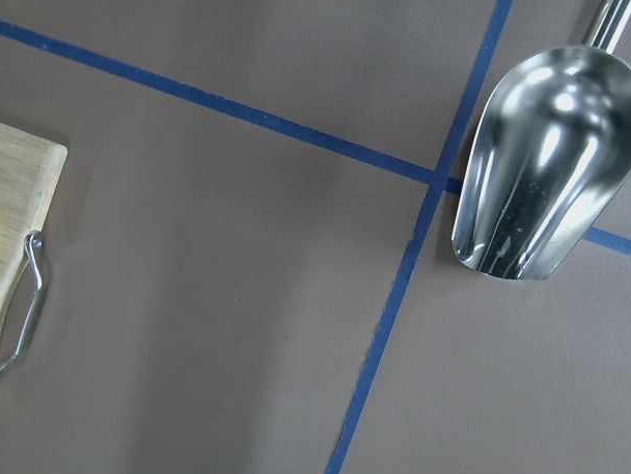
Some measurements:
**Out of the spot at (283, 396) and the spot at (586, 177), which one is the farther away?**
The spot at (283, 396).

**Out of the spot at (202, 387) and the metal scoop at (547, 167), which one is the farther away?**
The spot at (202, 387).

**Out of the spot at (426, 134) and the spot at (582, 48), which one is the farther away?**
The spot at (426, 134).

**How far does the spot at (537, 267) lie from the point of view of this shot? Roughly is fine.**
Approximately 307 mm.

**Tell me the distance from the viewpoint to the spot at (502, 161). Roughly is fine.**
Approximately 299 mm.

